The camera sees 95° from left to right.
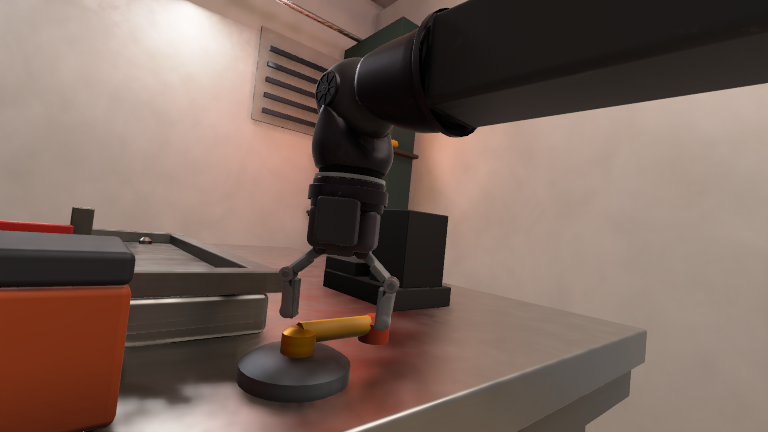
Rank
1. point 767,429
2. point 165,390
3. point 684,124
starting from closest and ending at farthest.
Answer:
point 165,390 → point 767,429 → point 684,124

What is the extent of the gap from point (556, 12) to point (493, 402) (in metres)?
0.307

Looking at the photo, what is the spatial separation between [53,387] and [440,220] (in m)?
0.532

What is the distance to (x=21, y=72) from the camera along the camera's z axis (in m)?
1.591

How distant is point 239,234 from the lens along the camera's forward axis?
222.0cm

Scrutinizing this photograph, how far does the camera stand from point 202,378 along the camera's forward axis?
0.896 ft

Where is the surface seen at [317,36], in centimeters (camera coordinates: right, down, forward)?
(-47.1, -127.0, 251.8)

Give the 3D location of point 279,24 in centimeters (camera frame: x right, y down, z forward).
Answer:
(-68.7, -125.9, 233.9)

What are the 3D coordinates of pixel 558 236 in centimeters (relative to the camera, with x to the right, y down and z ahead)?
(77.3, 9.1, 157.6)

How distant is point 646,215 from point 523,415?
131.0 centimetres

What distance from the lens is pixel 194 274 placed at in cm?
34.3

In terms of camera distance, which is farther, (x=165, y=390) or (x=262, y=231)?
(x=262, y=231)

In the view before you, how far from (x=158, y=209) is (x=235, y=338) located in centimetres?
191.1

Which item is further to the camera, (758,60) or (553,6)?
(553,6)

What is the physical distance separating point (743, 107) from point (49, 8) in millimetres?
2826

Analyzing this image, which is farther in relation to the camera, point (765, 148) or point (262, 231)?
point (262, 231)

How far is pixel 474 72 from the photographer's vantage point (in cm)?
19.9

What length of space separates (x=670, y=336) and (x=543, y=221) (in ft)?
2.027

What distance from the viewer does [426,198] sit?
7.274 feet

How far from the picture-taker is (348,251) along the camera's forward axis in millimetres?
295

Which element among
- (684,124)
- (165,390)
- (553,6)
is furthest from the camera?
(684,124)

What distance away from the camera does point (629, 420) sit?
131.2cm

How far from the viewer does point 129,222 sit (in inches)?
73.24
